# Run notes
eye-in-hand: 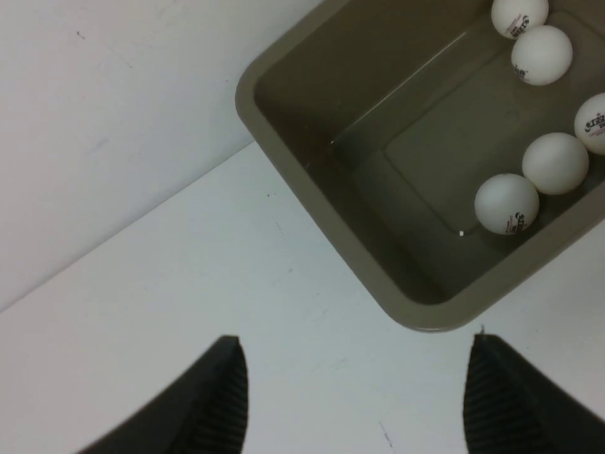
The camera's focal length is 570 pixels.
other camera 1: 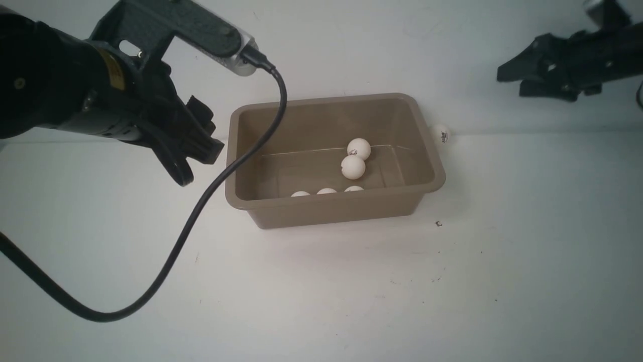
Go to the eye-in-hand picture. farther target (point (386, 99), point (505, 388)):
point (386, 99)
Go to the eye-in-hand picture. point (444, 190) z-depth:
39.6 cm
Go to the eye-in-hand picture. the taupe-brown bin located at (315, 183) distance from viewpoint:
32.4 cm
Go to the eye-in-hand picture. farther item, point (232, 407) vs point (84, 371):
point (84, 371)
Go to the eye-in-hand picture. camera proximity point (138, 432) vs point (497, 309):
point (138, 432)
